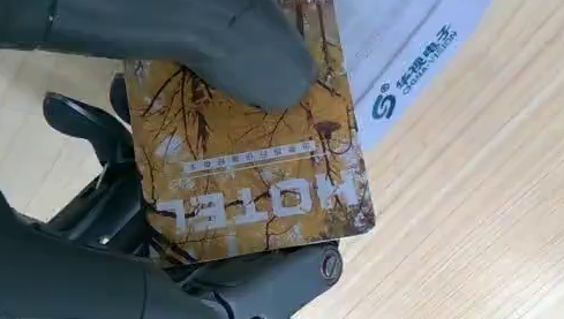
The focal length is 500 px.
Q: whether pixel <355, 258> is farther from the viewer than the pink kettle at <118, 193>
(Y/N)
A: I can't tell, because I don't see any pink kettle.
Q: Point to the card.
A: <243, 131>
